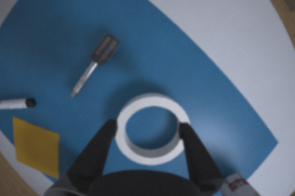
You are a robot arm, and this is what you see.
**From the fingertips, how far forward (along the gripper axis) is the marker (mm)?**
29 mm

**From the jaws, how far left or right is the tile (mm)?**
left: 188 mm

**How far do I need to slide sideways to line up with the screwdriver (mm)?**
left: 62 mm

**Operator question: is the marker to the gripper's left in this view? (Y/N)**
Y

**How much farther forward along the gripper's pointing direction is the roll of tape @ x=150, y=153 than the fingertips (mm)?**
33 mm

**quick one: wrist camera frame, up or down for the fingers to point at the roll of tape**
down

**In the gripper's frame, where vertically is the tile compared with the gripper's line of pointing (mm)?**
down: 85 mm

